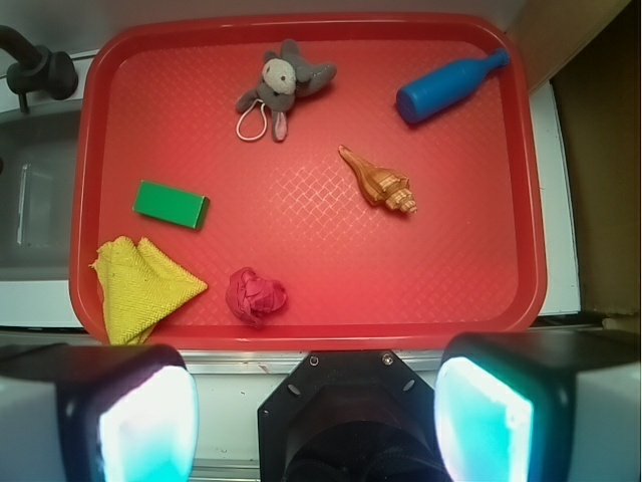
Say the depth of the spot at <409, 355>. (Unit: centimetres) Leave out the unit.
27.9
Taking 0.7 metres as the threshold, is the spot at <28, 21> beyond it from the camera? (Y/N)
N
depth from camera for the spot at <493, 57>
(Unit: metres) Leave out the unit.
0.288
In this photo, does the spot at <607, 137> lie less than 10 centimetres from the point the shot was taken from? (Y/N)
N
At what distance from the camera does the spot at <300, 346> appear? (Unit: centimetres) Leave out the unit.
26.8
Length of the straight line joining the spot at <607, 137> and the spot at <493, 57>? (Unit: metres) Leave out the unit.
0.121
